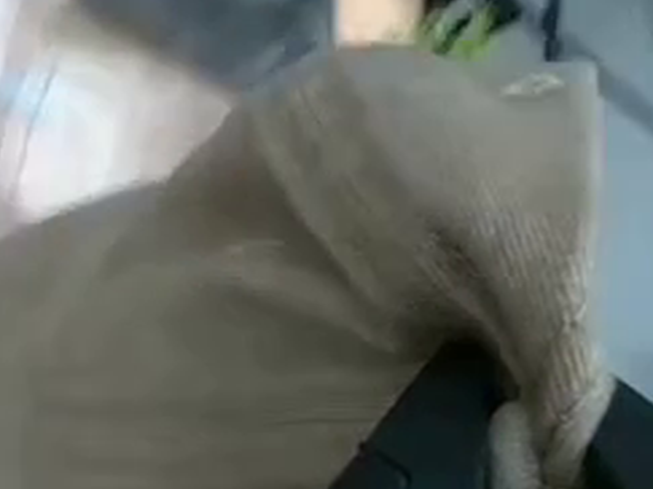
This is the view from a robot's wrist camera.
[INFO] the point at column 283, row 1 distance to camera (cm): 52.6
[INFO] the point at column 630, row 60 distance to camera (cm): 267.6
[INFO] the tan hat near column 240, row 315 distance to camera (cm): 12.4
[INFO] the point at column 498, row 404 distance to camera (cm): 8.7
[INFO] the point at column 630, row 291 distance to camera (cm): 237.6
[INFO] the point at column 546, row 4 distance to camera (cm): 241.9
